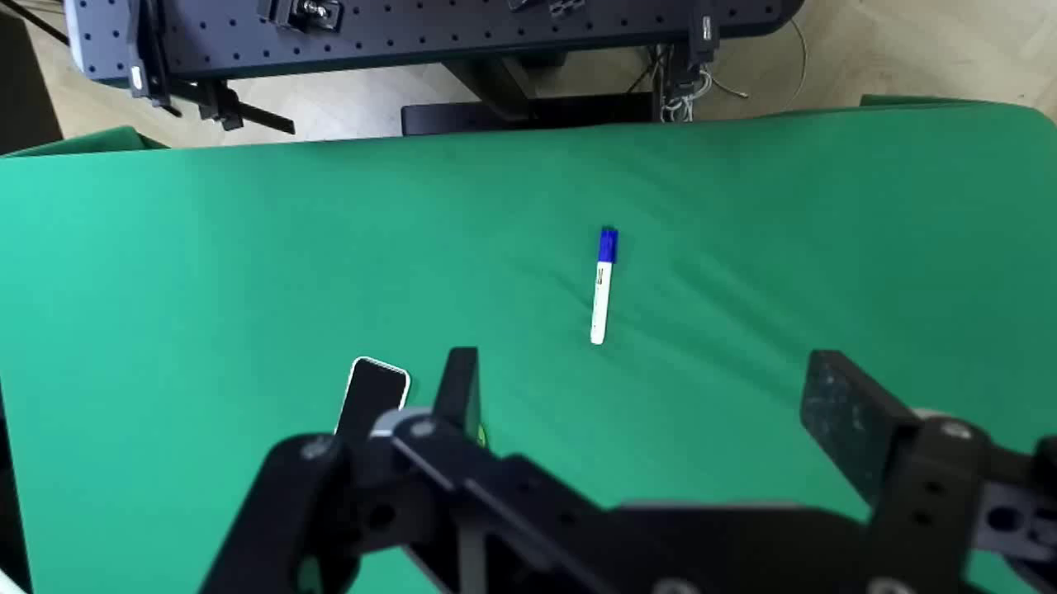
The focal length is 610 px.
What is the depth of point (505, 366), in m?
0.733
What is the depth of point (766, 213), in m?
0.672
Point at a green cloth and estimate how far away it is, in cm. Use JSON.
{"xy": [215, 269], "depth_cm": 76.0}
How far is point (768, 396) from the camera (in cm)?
70.1
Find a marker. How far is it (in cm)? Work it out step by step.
Pixel: (607, 244)
Edge pixels: (597, 344), (610, 228)
Apparent size = √((610 - 597)² + (344 - 228)²) = 117 px
Real size ≈ 13.6 cm
Distance from the camera = focal length × real size / apparent size = 610 × 13.6 / 117 = 70.9 cm
